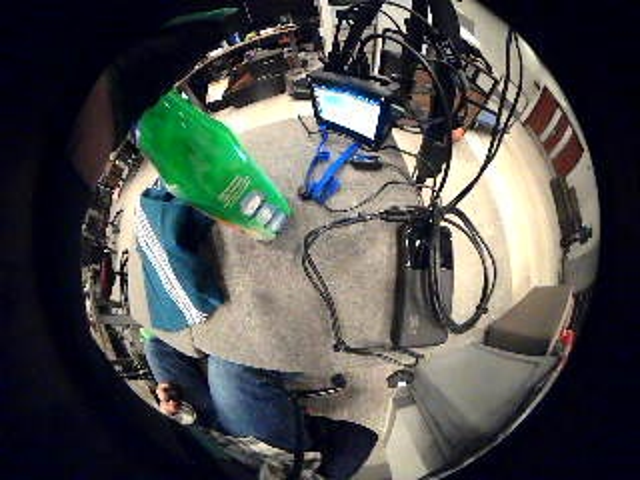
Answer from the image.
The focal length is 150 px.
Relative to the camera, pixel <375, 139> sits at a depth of two hundred five millimetres.
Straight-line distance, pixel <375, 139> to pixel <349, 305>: two hundred forty millimetres.
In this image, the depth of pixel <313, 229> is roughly one hundred ninety-nine millimetres.
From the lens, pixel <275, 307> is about one hundred seventy-six millimetres away.
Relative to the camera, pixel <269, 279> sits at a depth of one hundred eighty-six millimetres.
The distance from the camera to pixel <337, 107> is one hundred eighty-seven millimetres.
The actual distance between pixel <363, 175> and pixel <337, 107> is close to one hundred fifteen millimetres.
